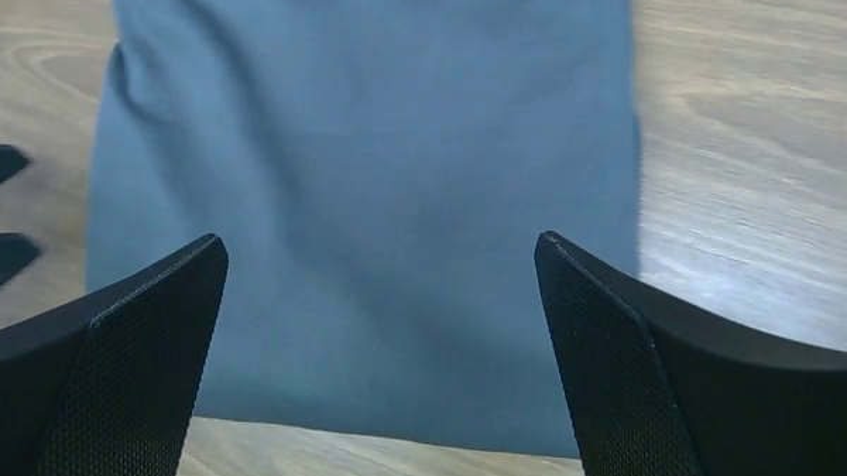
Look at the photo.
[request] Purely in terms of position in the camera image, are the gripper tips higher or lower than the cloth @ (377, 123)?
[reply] Lower
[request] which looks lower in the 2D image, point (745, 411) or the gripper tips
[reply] Point (745, 411)
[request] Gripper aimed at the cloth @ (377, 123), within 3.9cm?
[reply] Nope
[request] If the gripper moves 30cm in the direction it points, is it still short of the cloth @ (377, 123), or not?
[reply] Nope
